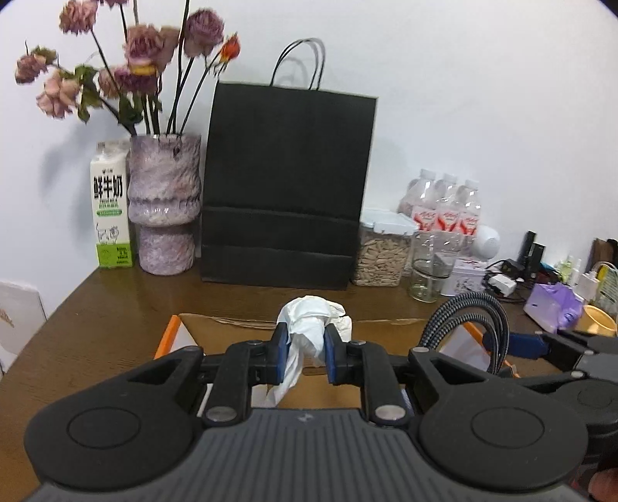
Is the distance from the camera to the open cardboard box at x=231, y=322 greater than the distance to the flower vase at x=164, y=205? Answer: no
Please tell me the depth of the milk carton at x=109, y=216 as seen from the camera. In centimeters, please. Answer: Approximately 42.4cm.
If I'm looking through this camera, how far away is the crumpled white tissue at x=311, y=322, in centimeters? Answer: Approximately 13.8cm.
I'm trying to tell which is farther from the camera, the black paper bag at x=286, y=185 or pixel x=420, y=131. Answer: Pixel x=420, y=131 is farther.
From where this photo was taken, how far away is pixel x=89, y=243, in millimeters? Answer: Pixel x=89, y=243 sits about 529mm away.
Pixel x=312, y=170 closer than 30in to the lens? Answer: yes
